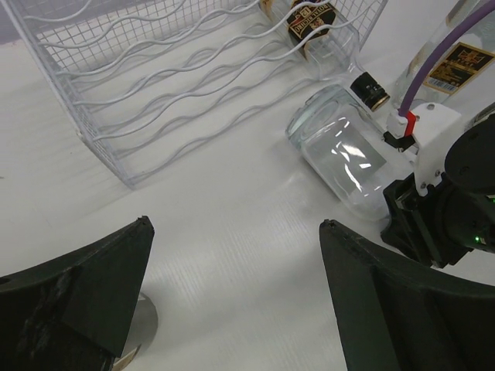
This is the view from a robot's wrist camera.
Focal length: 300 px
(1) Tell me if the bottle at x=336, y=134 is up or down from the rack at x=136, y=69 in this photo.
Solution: down
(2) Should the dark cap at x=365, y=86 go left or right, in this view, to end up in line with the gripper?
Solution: left
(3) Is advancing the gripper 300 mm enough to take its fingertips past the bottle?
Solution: Yes
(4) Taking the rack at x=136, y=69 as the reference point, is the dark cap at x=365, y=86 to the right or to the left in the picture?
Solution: right
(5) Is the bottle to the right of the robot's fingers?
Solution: Yes
